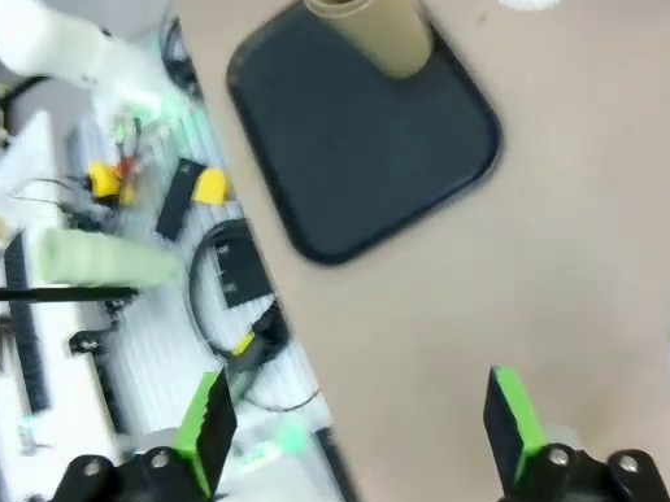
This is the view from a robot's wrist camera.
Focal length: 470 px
Prompt: How far does the camera sit from the spot at (140,114)?
A. 32.8 in B. 51.9 in
Response: A

Prompt: At what distance from the camera does the spot at (520,143) appear?
A. 1.8 in B. 17.2 in C. 3.8 in D. 8.1 in
Response: B

Prompt: From where the camera stands, is the spot at (420,182) or the spot at (91,400) closer?
A. the spot at (420,182) B. the spot at (91,400)
Response: A

Prompt: Compute the depth of the spot at (426,488) in camera coordinates.
A. 5.0 in B. 2.6 in C. 9.4 in D. 17.7 in
Response: D

